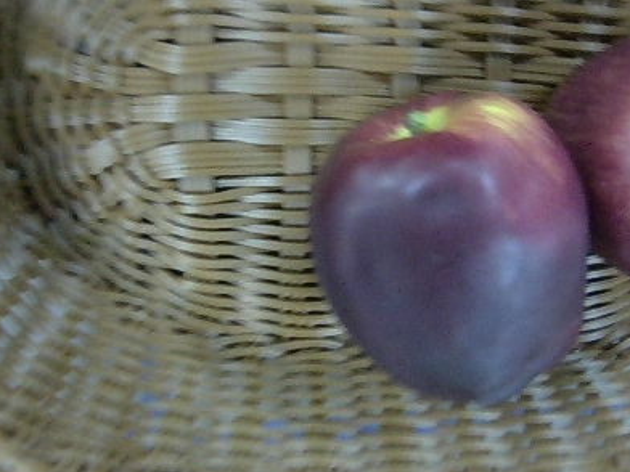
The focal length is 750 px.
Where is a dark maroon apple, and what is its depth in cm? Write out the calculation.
Pixel: (452, 235)
Endpoints: (449, 93), (449, 397)
Apparent size = 397 - 93 = 304 px
True size ≈ 8.3 cm
Distance = focal length × true size / apparent size = 750 × 8.3 / 304 = 20.5 cm
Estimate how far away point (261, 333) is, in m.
0.257
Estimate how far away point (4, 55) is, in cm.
22.3
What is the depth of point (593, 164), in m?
0.209
